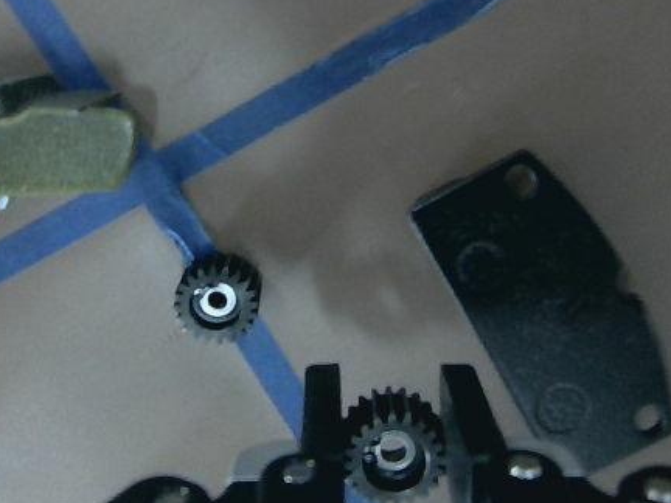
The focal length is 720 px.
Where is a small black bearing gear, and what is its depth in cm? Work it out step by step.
Position in the image: (216, 297)
Opposite edges: (218, 253), (218, 340)
Size in pixels = 340 − 253 = 87 px
Actual size ≈ 2.2 cm
Distance = focal length × actual size ÷ size in pixels = 720 × 2.2 ÷ 87 = 18.2 cm
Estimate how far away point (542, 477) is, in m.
0.110
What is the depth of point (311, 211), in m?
0.185
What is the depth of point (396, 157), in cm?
18.2
